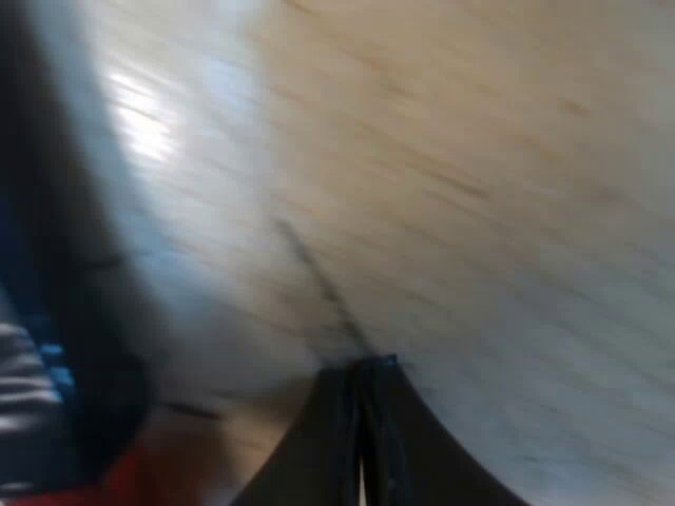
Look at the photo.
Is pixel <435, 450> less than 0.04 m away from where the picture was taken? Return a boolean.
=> False
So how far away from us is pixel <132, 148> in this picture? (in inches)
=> Approximately 3.8 in.
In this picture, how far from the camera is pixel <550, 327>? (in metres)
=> 0.107 m or so.
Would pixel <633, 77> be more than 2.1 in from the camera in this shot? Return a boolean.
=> True
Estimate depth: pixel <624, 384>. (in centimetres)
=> The camera is 11.1 cm from pixel <624, 384>.
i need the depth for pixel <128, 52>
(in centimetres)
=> Roughly 9.2 cm.
